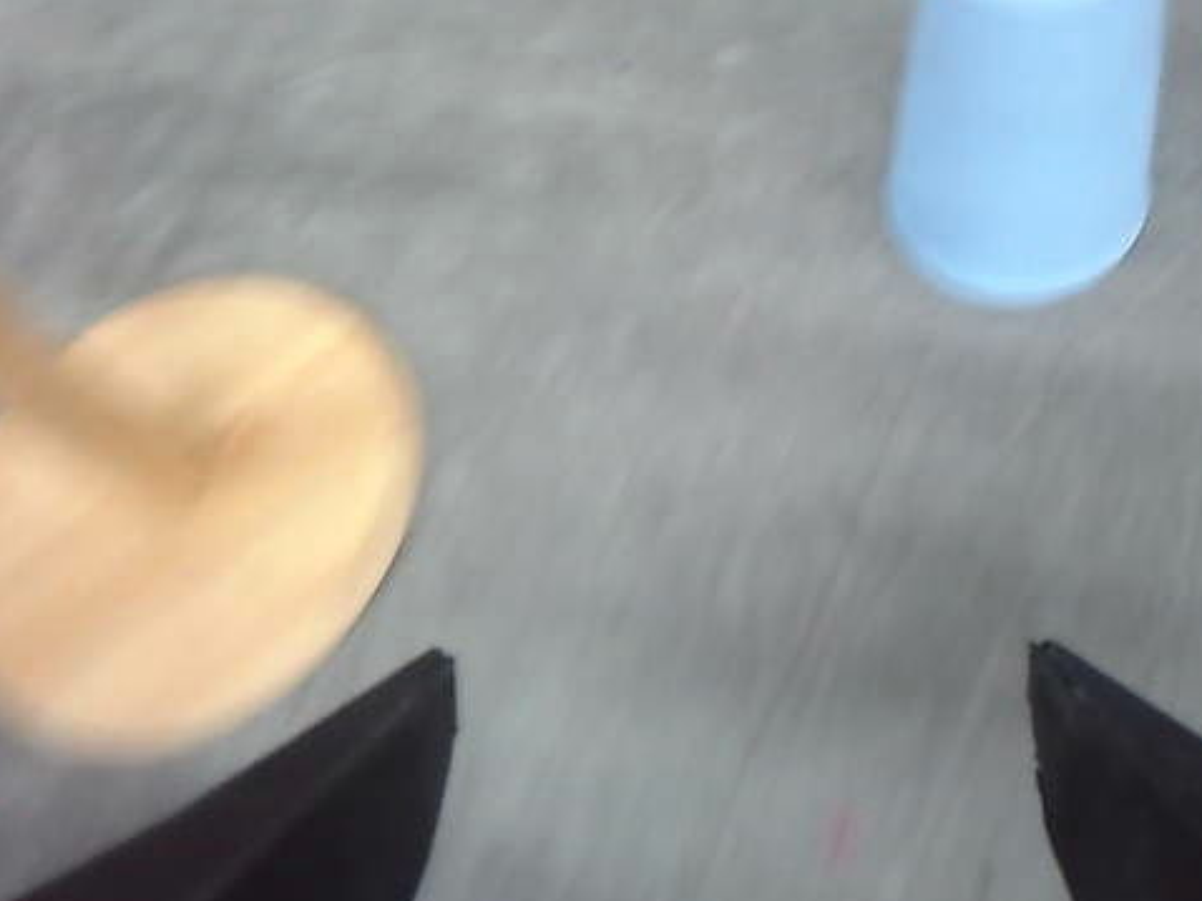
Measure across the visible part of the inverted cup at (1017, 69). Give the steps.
Physical size ≈ 6.9 cm
Edge pixels: (904, 59), (1157, 82)
Size in pixels = √((1157 − 904)² + (82 − 59)²) = 254 px
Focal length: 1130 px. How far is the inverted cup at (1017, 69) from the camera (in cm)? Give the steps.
Depth = focal length × physical size ÷ size in pixels = 1130 × 6.9 ÷ 254 = 30.7 cm
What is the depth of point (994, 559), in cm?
32.1
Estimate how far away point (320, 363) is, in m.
0.366
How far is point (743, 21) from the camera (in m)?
0.427
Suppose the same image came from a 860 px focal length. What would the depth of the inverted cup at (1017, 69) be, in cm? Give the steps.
Depth = focal length × physical size ÷ size in pixels = 860 × 6.9 ÷ 254 = 23.4 cm
